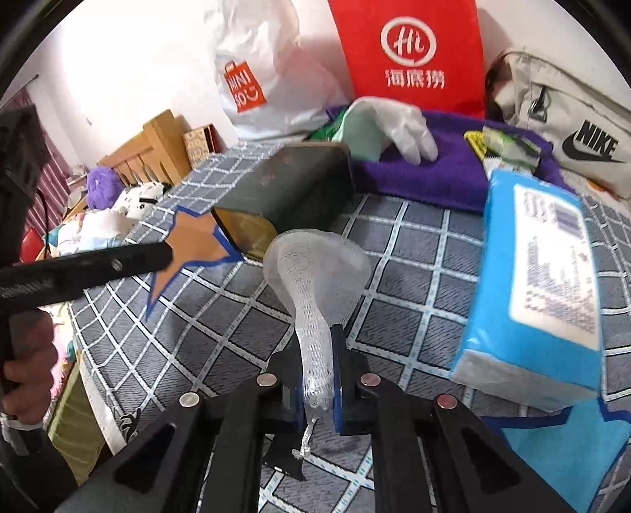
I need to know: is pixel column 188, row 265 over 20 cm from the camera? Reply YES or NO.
YES
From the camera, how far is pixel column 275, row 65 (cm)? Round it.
I'd estimate 30 cm.
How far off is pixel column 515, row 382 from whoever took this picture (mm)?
Maybe 78 mm.
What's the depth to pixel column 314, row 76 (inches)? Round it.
Around 14 in.
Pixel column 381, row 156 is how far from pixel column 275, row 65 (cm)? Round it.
About 23 cm apart.
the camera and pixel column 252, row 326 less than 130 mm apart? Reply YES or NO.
NO
